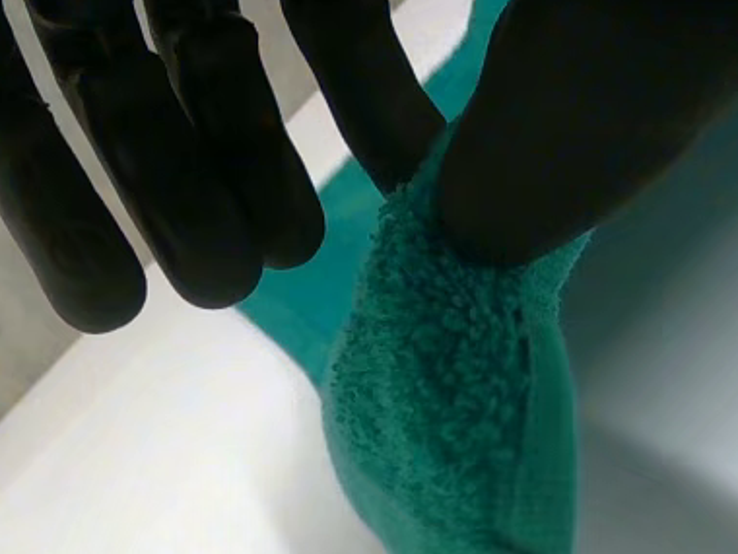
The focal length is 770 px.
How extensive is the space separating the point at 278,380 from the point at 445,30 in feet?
1.064

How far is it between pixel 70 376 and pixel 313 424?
363 millimetres

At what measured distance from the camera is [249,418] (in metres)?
0.336

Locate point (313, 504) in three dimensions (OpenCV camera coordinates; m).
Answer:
(-0.020, 0.081, 0.268)

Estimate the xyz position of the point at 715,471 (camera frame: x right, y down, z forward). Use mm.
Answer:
(83, 47, 190)

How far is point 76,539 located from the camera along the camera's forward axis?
369 mm

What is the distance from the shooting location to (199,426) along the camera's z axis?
1.197ft

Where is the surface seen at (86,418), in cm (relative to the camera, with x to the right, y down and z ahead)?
(-18.8, 9.4, 48.7)

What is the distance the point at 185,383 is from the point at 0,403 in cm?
32.5

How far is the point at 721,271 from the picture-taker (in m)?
0.232

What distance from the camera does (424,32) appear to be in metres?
0.590

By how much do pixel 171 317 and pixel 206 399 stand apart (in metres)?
0.149

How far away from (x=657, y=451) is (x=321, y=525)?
113mm

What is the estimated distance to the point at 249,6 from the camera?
0.654 meters

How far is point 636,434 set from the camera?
0.209 metres

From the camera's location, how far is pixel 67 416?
52.1cm

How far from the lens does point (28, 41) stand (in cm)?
58.8
